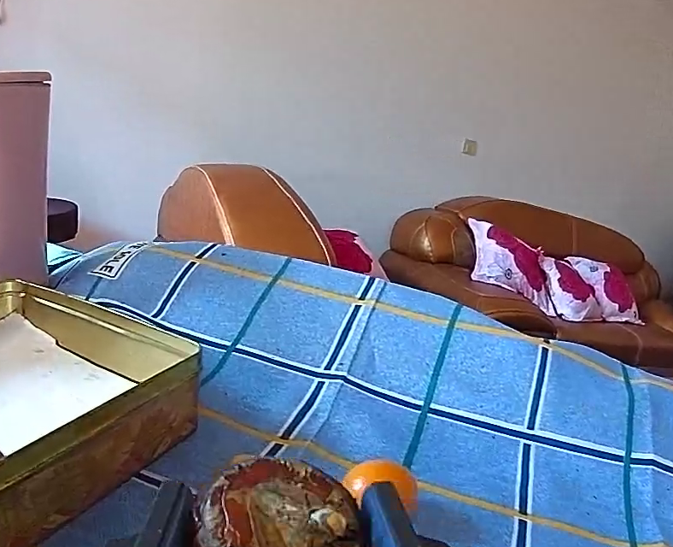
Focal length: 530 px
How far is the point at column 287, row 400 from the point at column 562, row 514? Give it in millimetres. roughly 199mm
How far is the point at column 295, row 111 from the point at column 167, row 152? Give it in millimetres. roughly 660mm
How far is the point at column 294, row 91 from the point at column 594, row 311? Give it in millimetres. roughly 1873mm
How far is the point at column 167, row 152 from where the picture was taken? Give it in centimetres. The point at column 167, row 152 sits about 240.0cm away.
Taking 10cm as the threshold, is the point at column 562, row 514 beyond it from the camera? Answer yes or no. yes
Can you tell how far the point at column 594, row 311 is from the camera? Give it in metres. Estimated at 2.493m.
